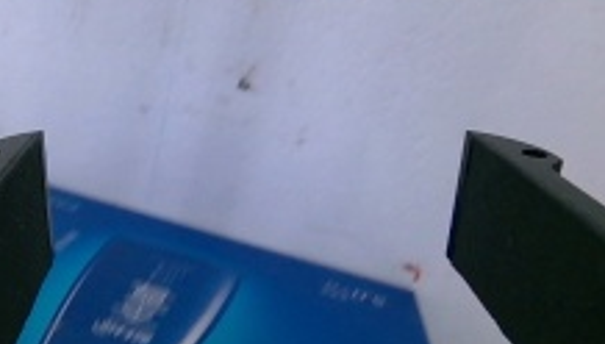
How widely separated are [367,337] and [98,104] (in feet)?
0.616

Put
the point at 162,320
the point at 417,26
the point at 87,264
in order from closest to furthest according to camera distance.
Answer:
the point at 162,320 < the point at 87,264 < the point at 417,26

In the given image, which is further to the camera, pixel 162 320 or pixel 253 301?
pixel 253 301

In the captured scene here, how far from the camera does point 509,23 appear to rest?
31.3 cm

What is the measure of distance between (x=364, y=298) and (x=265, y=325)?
7.6 cm

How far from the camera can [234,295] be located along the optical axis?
0.902ft

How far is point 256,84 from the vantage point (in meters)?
0.322

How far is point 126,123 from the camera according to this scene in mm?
328

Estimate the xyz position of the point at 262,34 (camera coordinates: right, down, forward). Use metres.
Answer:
(-0.022, -0.072, 0.316)

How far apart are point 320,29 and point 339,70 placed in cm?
2.4

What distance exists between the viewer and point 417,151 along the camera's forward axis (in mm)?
327

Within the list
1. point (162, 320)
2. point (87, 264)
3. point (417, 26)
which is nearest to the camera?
point (162, 320)

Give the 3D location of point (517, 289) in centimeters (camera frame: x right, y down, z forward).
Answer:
(3.2, 1.8, 9.7)

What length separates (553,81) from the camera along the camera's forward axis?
1.045 feet

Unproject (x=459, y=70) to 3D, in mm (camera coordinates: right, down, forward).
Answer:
(77, -51, 318)

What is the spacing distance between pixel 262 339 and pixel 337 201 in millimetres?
109

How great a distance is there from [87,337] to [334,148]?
0.551 ft

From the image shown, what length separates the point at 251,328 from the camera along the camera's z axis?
9.84 inches

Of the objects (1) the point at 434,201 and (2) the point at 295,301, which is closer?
(2) the point at 295,301

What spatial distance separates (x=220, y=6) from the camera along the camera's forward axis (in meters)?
0.313

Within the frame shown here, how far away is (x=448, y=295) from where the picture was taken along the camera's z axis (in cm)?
34.3

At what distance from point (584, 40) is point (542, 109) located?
37mm

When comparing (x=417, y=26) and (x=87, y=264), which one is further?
(x=417, y=26)
